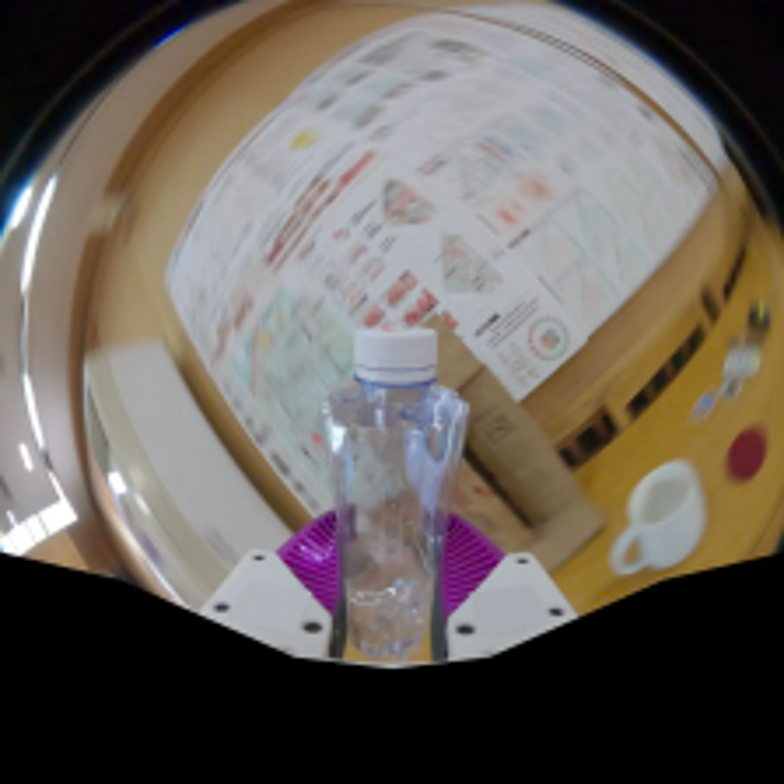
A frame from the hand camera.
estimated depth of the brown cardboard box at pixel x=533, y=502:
47 centimeters
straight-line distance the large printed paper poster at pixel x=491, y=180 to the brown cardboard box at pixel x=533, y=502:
64 centimeters
